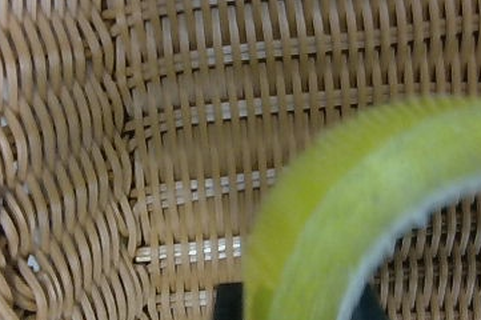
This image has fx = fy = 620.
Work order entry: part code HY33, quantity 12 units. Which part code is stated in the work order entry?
The part code is HY33.
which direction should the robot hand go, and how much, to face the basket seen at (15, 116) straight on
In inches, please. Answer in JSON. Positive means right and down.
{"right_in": -3.1, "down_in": -1.9}
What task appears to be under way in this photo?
The camera appears to be close to a woven, basket-like surface, perhaps to reach for or place something, though the exact task is unclear.
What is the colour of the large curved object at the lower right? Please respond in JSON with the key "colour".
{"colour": "yellow-green"}
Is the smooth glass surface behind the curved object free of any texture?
No, the surface is woven, not glass.
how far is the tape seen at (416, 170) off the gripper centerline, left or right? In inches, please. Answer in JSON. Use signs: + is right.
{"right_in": 0.9}
